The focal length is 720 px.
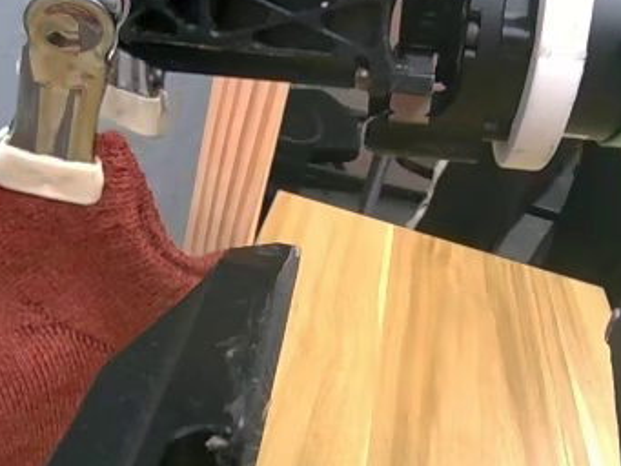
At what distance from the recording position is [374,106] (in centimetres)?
15.3

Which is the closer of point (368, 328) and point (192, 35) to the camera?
point (192, 35)

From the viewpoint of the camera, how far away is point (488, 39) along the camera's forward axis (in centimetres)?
14.0

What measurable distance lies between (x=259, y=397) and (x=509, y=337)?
1.379ft

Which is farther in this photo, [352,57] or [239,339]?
[352,57]

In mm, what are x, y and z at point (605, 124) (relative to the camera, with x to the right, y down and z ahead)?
(67, -25, 158)

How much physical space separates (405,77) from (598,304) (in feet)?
1.365

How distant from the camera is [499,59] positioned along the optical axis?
14.2 cm

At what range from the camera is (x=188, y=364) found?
7.0 cm

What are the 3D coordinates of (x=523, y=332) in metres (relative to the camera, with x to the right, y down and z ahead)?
(0.144, 0.067, 0.473)

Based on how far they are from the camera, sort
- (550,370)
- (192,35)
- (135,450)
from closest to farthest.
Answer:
(135,450) → (192,35) → (550,370)

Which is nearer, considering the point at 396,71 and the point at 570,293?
the point at 396,71

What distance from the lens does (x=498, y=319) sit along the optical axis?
483 millimetres

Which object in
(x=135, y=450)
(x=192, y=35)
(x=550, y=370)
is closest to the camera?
(x=135, y=450)

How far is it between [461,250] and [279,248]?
0.474m

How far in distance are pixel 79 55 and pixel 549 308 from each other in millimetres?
440

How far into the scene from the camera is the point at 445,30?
0.141 m

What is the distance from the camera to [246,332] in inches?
2.92

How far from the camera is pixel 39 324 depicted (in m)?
0.132

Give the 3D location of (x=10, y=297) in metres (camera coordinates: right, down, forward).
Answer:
(-0.051, 0.011, 0.129)

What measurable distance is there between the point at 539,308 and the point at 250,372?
0.460 meters

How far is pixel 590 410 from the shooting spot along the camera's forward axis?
0.416m

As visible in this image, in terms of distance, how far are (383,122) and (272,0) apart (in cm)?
3.4
